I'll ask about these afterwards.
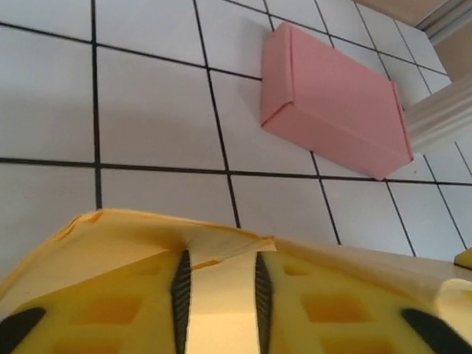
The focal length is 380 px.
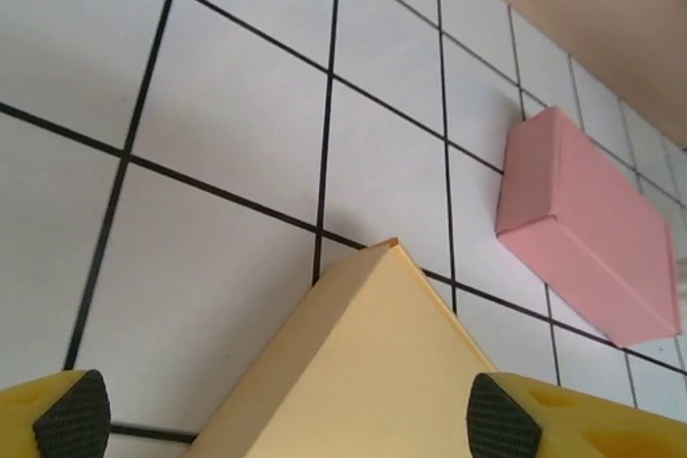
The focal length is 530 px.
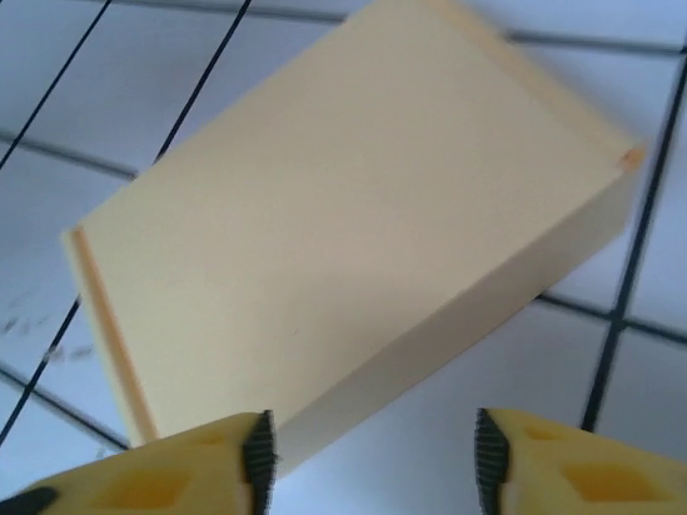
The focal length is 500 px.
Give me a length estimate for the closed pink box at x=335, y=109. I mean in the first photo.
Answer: About 16.4 centimetres, I think.
